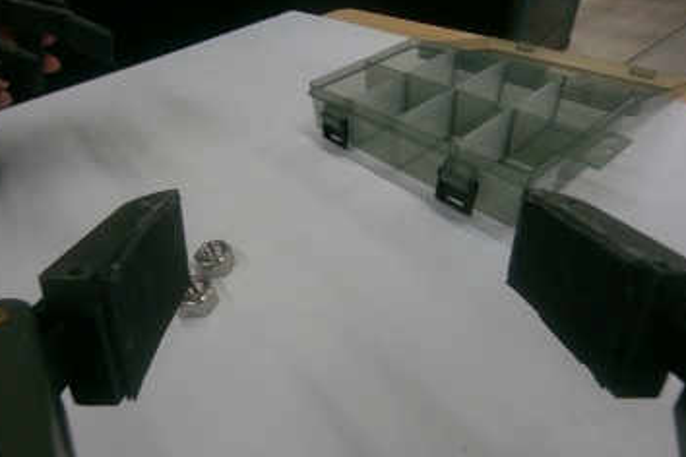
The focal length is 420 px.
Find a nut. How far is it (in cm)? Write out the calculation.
Pixel: (216, 258)
Endpoints: (200, 266), (232, 250)
Span in pixels = sqrt((232 - 200)^2 + (266 - 250)^2) = 36 px
Real span ≈ 2.0 cm
Depth = focal length * real span / span in pixels = 420 * 2.0 / 36 = 23.3 cm
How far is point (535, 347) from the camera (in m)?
0.190
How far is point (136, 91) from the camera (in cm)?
49.3
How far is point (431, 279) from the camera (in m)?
0.228
